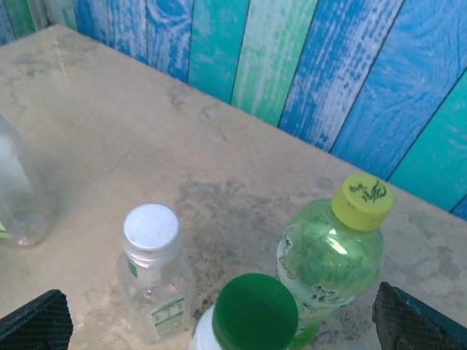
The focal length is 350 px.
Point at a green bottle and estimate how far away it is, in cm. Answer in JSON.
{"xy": [323, 275], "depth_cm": 21.4}
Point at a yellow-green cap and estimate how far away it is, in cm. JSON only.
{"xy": [363, 200], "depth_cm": 18.9}
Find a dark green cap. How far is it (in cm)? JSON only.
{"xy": [255, 316], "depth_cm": 16.1}
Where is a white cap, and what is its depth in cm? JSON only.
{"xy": [152, 228], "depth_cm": 23.2}
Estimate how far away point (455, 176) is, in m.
0.465
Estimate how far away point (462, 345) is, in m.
0.062
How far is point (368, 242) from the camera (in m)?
0.203
